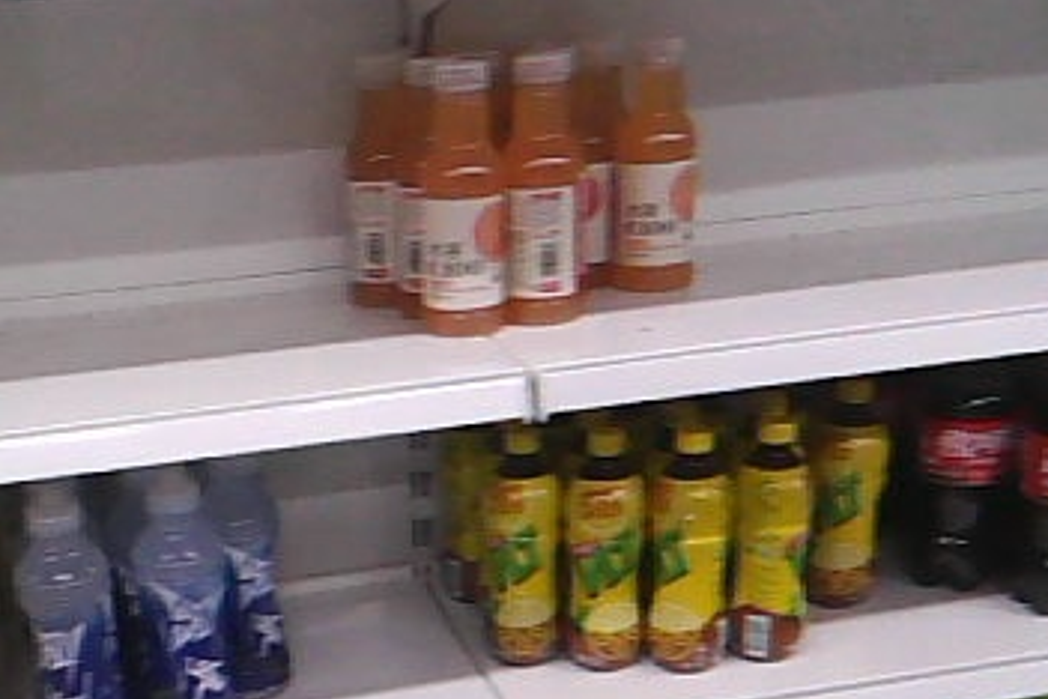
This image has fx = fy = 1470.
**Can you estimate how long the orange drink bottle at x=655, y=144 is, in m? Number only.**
0.199

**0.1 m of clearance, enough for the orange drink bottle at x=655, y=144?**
yes

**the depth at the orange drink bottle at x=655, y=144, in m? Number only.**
1.182

